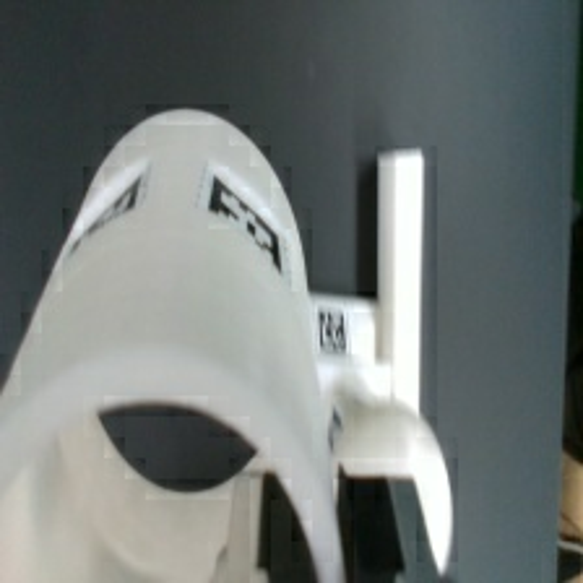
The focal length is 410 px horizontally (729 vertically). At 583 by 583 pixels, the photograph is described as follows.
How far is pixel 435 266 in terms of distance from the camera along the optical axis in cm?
33.6

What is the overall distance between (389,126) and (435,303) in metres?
0.091

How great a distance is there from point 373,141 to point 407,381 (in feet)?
0.345

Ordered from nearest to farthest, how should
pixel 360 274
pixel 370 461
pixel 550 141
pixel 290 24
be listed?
pixel 370 461 < pixel 290 24 < pixel 360 274 < pixel 550 141

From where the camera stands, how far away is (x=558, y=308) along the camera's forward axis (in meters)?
0.365

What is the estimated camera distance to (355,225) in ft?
1.043

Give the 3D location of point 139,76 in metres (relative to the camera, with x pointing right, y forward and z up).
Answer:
(-0.105, 0.277, 0.079)

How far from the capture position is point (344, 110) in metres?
0.309

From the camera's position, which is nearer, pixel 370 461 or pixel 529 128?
pixel 370 461

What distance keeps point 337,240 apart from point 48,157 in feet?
0.659

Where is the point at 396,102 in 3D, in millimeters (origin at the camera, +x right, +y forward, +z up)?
(78, 317, 80)

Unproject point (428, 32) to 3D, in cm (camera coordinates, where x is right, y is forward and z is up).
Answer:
(10.2, 31.8, 11.0)

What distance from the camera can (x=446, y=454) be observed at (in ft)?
1.155

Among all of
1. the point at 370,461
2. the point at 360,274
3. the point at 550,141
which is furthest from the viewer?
the point at 550,141

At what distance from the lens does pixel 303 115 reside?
30.2 cm

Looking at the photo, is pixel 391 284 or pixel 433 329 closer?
pixel 391 284

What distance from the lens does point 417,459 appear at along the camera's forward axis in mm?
187

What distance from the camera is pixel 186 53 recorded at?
28.2 centimetres

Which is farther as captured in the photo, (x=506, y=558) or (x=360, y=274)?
(x=506, y=558)

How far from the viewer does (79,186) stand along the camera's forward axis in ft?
0.901

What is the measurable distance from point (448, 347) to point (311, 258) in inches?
5.01

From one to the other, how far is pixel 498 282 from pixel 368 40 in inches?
6.33

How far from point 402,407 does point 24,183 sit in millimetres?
248
